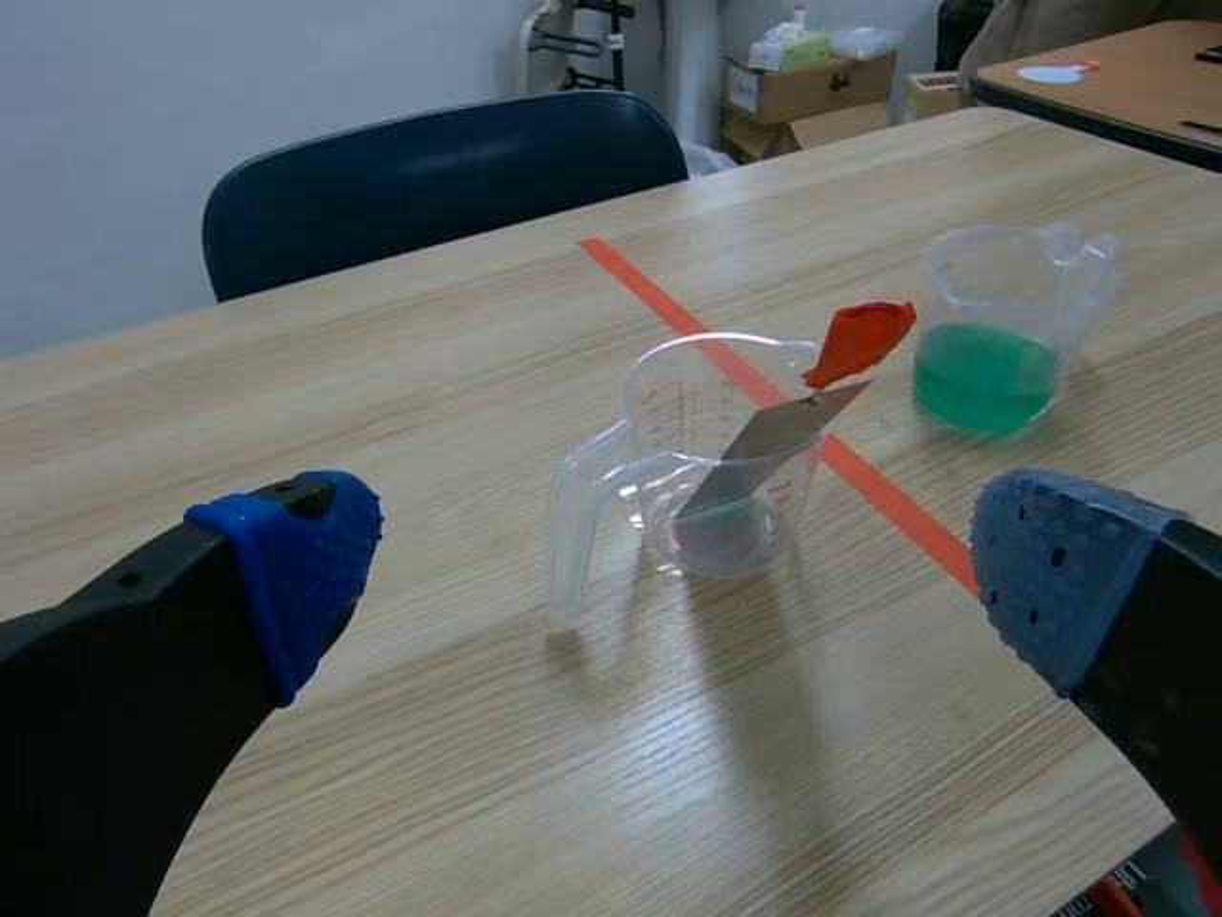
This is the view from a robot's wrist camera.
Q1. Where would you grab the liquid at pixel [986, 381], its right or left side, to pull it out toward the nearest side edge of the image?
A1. right

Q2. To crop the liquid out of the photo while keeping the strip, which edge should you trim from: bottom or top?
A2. top

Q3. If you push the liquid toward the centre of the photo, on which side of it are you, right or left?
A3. right

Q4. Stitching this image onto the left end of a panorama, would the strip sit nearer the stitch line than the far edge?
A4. yes

